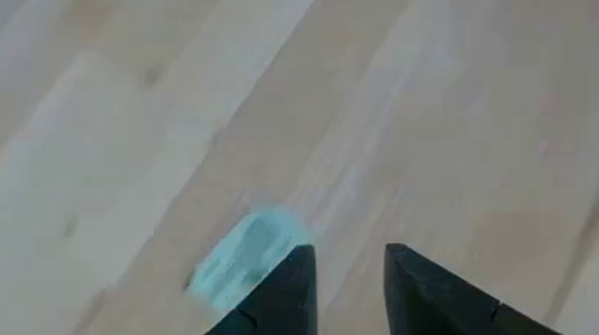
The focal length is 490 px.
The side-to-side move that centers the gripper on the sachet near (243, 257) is 3.9 cm to the left.
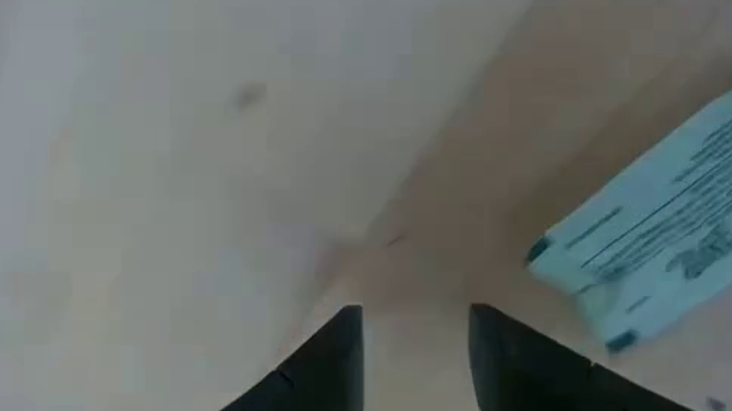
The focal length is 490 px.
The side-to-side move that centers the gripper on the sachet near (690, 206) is 5.0 cm to the right.
